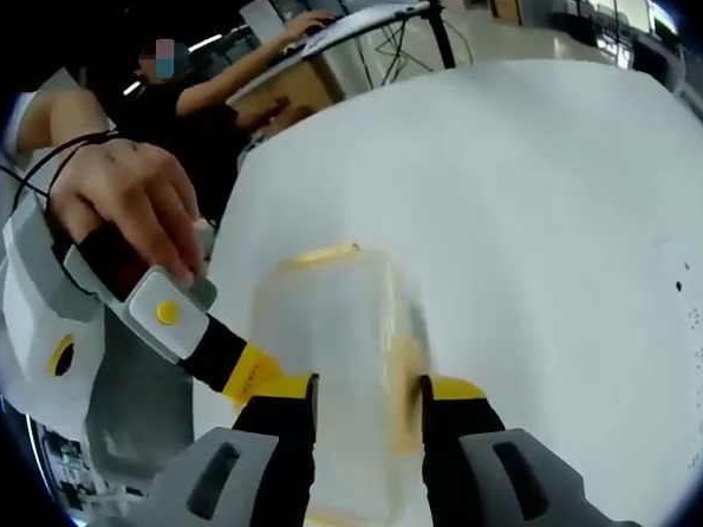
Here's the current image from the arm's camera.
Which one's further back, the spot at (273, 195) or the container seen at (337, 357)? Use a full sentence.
Of the two, the spot at (273, 195) and the container seen at (337, 357), the farther is the spot at (273, 195).
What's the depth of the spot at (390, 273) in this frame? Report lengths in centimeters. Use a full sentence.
The distance from the camera to the spot at (390, 273) is 21.7 cm.
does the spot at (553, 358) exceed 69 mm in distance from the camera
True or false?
True.
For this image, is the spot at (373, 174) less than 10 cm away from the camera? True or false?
False.
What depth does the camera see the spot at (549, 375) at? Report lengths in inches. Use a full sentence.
The range from the camera to the spot at (549, 375) is 4.8 in.
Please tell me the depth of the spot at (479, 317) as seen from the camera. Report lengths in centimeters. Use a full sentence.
The spot at (479, 317) lies at roughly 16.7 cm from the camera.
